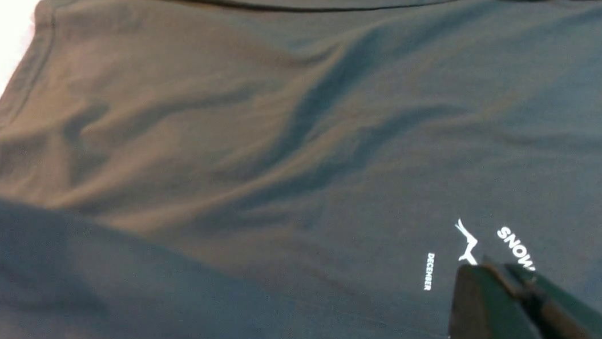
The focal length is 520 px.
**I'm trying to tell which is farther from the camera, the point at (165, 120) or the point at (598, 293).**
The point at (165, 120).

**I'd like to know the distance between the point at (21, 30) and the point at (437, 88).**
Around 43.7 centimetres.

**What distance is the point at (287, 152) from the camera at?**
Around 43.7 centimetres.

